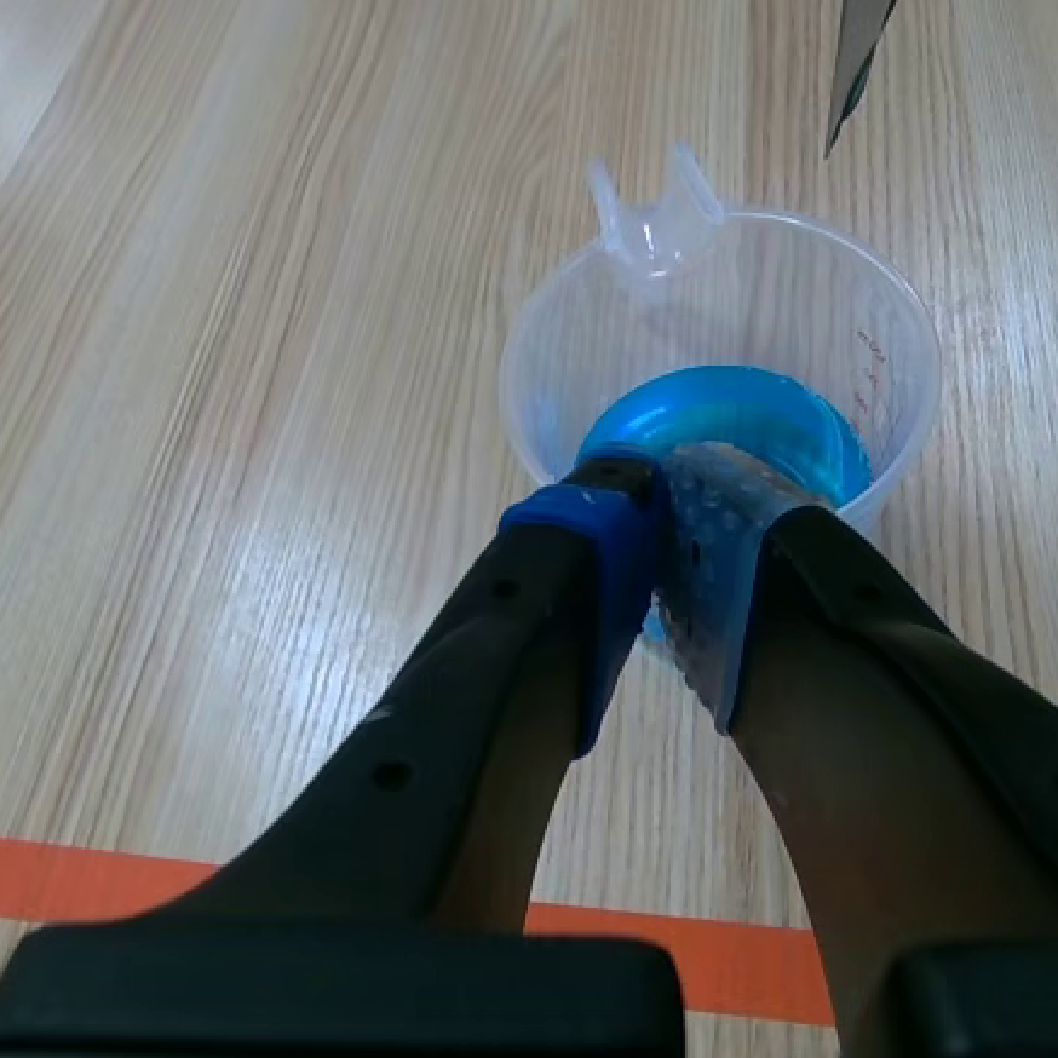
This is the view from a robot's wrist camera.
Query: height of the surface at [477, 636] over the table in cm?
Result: 17.3
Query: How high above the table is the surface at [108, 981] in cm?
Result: 20.4
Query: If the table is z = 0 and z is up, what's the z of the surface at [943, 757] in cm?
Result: 17.4
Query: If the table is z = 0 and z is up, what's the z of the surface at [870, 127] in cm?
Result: 0.0
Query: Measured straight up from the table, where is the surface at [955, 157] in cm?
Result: 0.0
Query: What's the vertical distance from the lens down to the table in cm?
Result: 24.8
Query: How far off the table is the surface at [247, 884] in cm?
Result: 18.9
